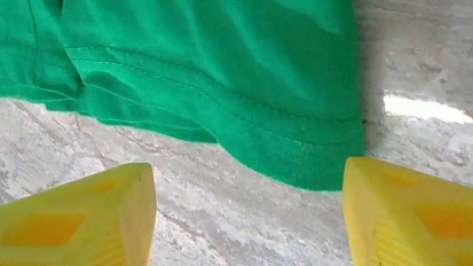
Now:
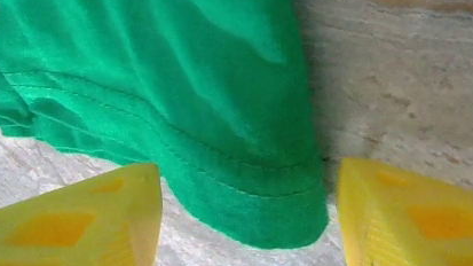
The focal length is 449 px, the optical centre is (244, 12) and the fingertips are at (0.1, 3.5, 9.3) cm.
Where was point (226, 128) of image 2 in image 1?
[286, 89]
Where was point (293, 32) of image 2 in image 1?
[349, 10]
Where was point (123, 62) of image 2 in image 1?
[183, 38]
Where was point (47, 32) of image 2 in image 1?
[112, 11]
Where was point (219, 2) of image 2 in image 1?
out of view
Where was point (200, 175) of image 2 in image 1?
[259, 131]
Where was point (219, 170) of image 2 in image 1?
[278, 124]
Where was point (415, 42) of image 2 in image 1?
[448, 20]
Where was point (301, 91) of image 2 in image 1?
[353, 59]
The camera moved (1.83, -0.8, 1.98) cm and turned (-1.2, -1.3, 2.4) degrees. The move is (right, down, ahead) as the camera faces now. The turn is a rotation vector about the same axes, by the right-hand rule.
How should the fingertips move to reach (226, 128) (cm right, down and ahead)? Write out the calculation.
In image 1: (286, 89)
Lens distortion: small
Without the rotation = (286, 89) rotated by (1.2, 1.3, -2.4) degrees = (299, 77)
Parallax in x = 299 − 226 = 73 px
Pixels from centre = 299 − 244 = 55 px
Depth = (focal length × move right − pixels from centre × move ahead) ÷ parallax = (449 × 1.83 − 55 × 1.98) ÷ 73 = (821.67 − 108.9) ÷ 73 = 712.77 ÷ 73 = 9.8 cm
Right of the camera = (x − centre x) × depth ÷ focal length = (226 − 244) × 9.8 ÷ 449 = -0.4 cm
Down from the camera = (y − centre y) × depth ÷ focal length = (128 − 12) × 9.8 ÷ 449 = 2.5 cm
From the fingertips = (right, down, depth) − fingertips = (-0.4, 2.5, 9.8) − (0.1, 3.5, 9.3) = (-0.5, -1.0, 0.5) cm
Between the fingers? maybe
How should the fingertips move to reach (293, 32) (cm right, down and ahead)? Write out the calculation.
In image 1: (349, 10)
Lens distortion: small
Without the rotation = (349, 10) rotated by (1.2, 1.3, -2.4) degrees = (359, -4)
Parallax in x = 359 − 293 = 66 px
Pixels from centre = 359 − 244 = 115 px
Depth = (focal length × move right − pixels from centre × move ahead) ÷ parallax = (449 × 1.83 − 115 × 1.98) ÷ 66 = (821.67 − 227.7) ÷ 66 = 593.97 ÷ 66 = 9.0 cm
Right of the camera = (x − centre x) × depth ÷ focal length = (293 − 244) × 9.0 ÷ 449 = 1.0 cm
Down from the camera = (y − centre y) × depth ÷ focal length = (32 − 12) × 9.0 ÷ 449 = 0.4 cm
From the fingertips = (right, down, depth) − fingertips = (1.0, 0.4, 9.0) − (0.1, 3.5, 9.3) = (0.9, -3.1, -0.3) cm
Between the fingers? no
